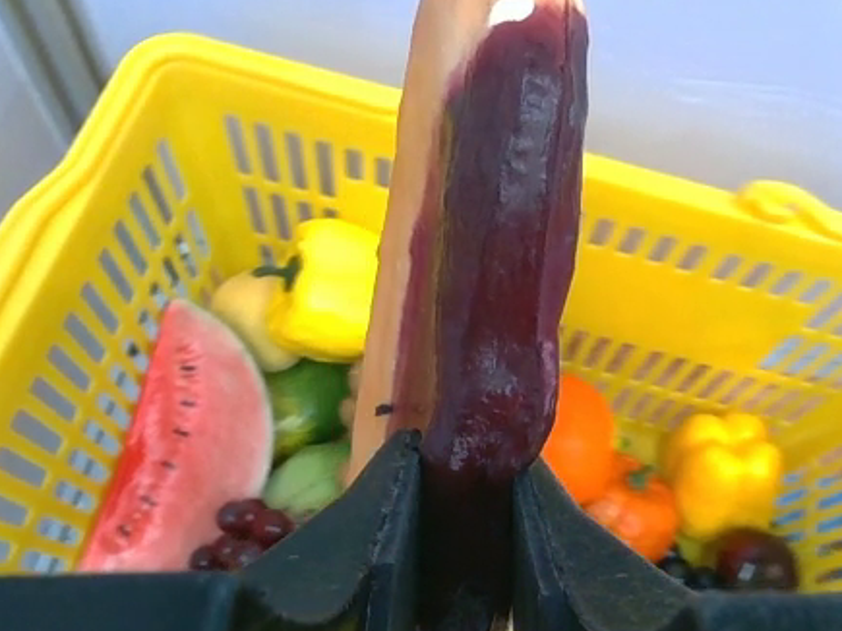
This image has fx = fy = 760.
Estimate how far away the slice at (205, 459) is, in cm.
38.5
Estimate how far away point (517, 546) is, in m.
0.108
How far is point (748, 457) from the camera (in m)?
0.457
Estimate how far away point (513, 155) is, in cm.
10.7
